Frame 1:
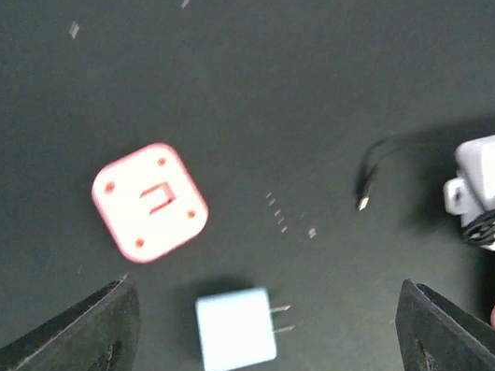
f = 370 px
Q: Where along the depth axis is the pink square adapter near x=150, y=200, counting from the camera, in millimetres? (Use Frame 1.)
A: 232 millimeters.
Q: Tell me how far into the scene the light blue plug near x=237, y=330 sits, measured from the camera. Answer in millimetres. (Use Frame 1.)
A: 213 millimeters.
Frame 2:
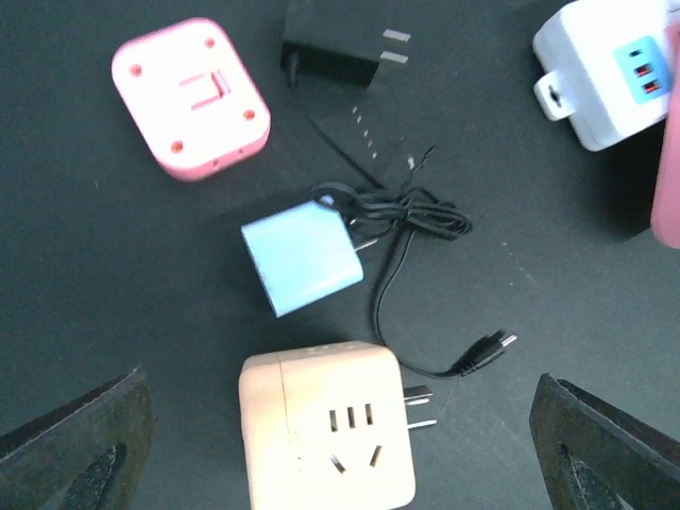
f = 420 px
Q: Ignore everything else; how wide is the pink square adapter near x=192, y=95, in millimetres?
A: 57 millimeters.
